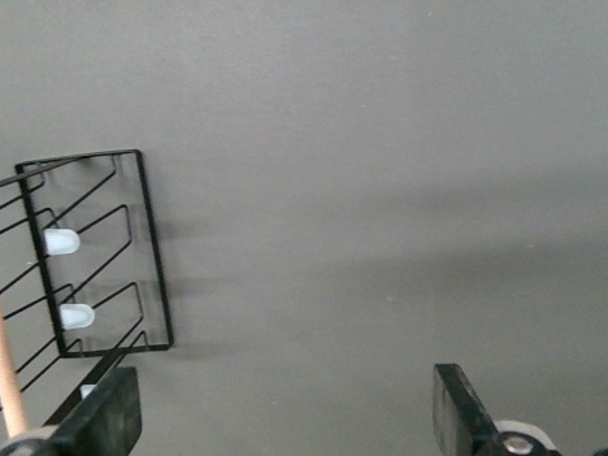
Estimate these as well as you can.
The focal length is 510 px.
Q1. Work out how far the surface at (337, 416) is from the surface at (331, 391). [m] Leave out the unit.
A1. 0.033

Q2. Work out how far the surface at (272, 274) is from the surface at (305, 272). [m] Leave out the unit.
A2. 0.037

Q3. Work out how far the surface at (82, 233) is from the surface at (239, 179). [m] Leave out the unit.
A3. 0.184

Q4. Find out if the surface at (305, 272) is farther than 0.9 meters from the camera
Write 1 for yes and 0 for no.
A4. 0

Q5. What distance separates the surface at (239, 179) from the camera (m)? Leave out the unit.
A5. 0.520

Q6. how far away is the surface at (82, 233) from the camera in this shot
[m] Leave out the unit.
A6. 0.551

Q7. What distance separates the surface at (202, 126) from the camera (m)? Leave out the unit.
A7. 0.508

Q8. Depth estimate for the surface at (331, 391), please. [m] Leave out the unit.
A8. 0.580

